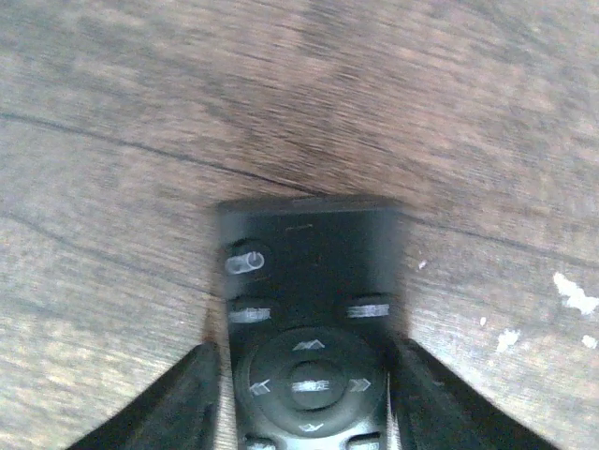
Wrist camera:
The remote control near (309, 282): less than 1.2 inches from camera? Return a boolean.
=> False
Give me the depth of pixel (371, 389). Report lengths in inches. Roughly is fine.
=> 3 inches
Let me check the distance from pixel (394, 386) to the remote control near (309, 282). Report lengths in inches. Roughly is fine.
=> 1 inch
Identify whichever of pixel (394, 386) and pixel (468, 293) lies farther from the camera.
=> Pixel (468, 293)
If I'm looking through this camera, how far away is pixel (544, 307) in inches? Roughly is fine.
=> 4 inches
Give the 3D distance separating pixel (544, 307) and pixel (375, 147). Report lengths in inches. Roughly is fine.
=> 2 inches
Depth of pixel (375, 147) from the viewer in inches? Roughly is fine.
=> 3 inches
